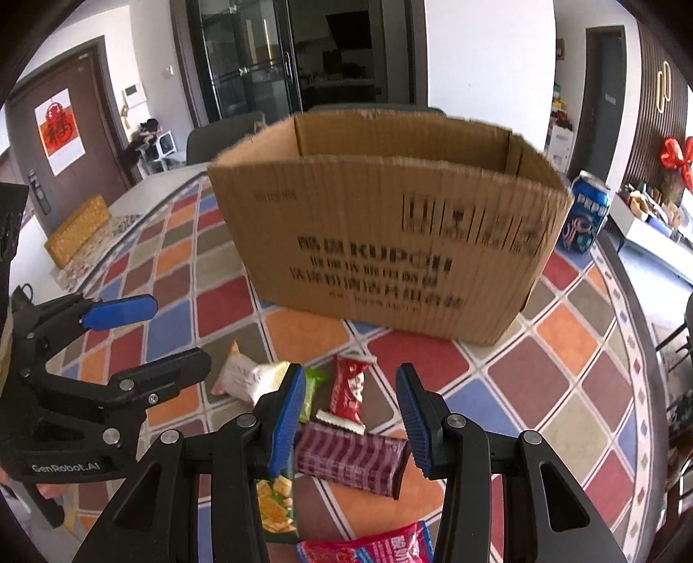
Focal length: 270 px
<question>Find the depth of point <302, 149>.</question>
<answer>approximately 26.4 centimeters</answer>
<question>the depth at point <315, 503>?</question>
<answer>approximately 14.3 centimeters</answer>
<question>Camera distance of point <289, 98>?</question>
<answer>approximately 119.4 centimeters</answer>
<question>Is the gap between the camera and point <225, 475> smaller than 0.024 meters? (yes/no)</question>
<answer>no</answer>
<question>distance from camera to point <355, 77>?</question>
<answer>approximately 234.1 centimeters</answer>
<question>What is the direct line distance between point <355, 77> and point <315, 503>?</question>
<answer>approximately 350.6 centimeters</answer>
